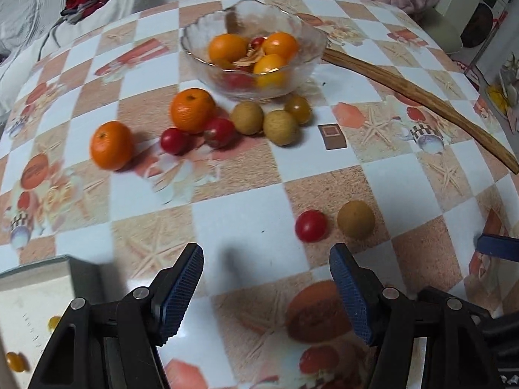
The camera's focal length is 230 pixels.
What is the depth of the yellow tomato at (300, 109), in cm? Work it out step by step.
True size ≈ 2.4 cm
Opposite edges: (289, 98), (311, 120)
Size in pixels = √((311 - 289)² + (120 - 98)²) = 31 px
Distance = focal length · true size / size in pixels = 230 · 2.4 / 31 = 17.8 cm
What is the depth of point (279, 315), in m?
0.127
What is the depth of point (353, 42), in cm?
25.4
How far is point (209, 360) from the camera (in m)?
0.112
